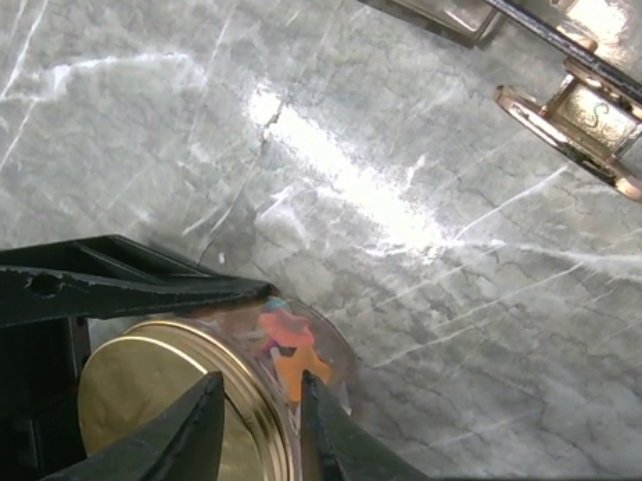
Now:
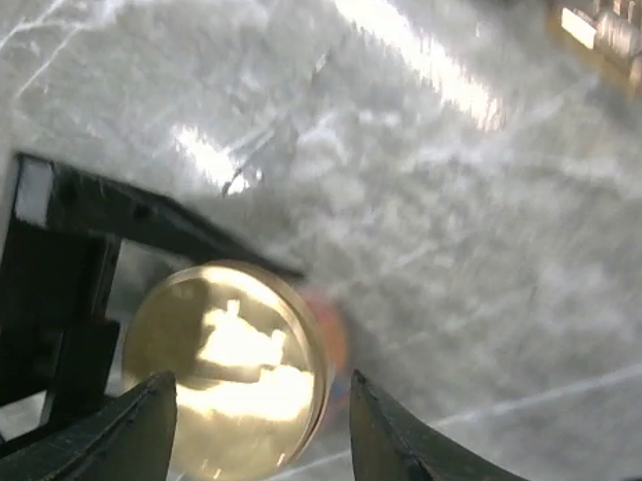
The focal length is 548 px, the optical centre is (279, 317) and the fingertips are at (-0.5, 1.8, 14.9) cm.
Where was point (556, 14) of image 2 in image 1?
[504, 103]
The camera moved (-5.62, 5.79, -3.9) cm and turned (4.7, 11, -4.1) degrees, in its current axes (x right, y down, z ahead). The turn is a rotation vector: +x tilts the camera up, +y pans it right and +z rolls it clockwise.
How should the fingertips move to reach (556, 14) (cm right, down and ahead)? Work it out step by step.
Match in image 1: (504, 103)
Lens distortion: small
Corrected for the turn = (504, 103) rotated by (-4.7, -11, 4.1) degrees = (396, 176)
Disparity in y = 176 − 14 = 162 px
Pixels from centre = 176 − 317 = -141 px
Depth = (focal length × move down − pixels from centre × move ahead) / disparity = (548 × 5.79 − (-141) × (-3.9)) / 162 = (3172.92 − 549.9) / 162 = 2623.02 / 162 = 16.2 cm
Right of the camera ≈ 8.3 cm
Down from the camera ≈ -9.1 cm
Offset = (right, down, depth) − fingertips = (8.3, -9.1, 16.2) − (-0.5, 1.8, 14.9) = (8.8, -10.9, 1.3) cm
Between the fingers? no
